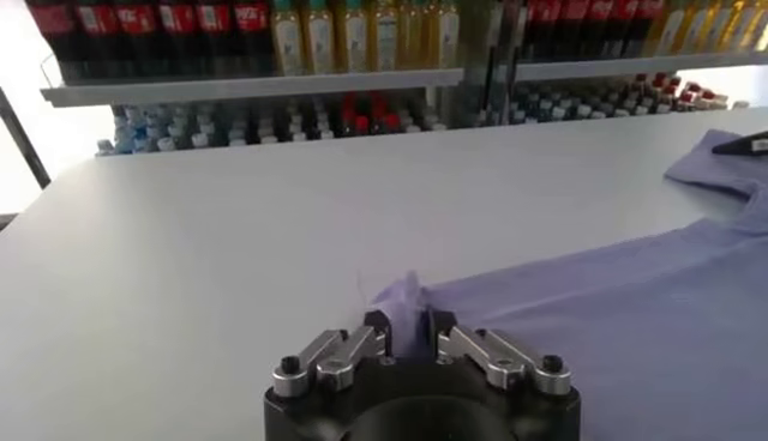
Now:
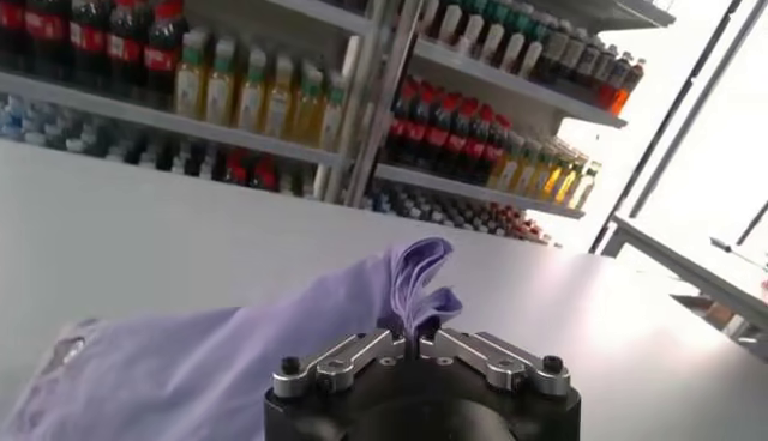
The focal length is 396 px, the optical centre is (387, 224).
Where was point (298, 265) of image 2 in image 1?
[578, 215]
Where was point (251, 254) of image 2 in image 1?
[516, 215]
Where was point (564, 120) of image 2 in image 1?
out of view
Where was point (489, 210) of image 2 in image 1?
[635, 86]
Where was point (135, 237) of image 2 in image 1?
[381, 231]
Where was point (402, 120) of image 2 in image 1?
[530, 1]
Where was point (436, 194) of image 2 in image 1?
[571, 85]
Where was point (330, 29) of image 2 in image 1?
out of view
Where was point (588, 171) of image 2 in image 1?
out of view
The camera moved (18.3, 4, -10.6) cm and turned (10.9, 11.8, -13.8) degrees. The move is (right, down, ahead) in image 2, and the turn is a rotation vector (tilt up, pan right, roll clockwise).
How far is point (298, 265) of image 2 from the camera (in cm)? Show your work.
Match in image 1: (578, 215)
Lens distortion: small
Without the rotation = (578, 215) rotated by (-10.9, -11.8, 13.8) degrees = (477, 323)
Parallax in x = 477 − 298 = 179 px
Pixels from centre = 477 − 387 = 90 px
Depth = (focal length × move right − pixels from centre × move ahead) ÷ parallax = (396 × 18.3 − 90 × (-10.6)) ÷ 179 = (7246.8 − (-954)) ÷ 179 = 8200.8 ÷ 179 = 45.8 cm
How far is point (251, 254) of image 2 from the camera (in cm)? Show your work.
Match in image 1: (516, 215)
Lens distortion: small
Without the rotation = (516, 215) rotated by (-10.9, -11.8, 13.8) degrees = (422, 310)
Parallax in x = 422 − 251 = 171 px
Pixels from centre = 422 − 387 = 35 px
Depth = (focal length × move right − pixels from centre × move ahead) ÷ parallax = (396 × 18.3 − 35 × (-10.6)) ÷ 171 = (7246.8 − (-371)) ÷ 171 = 7617.8 ÷ 171 = 44.5 cm
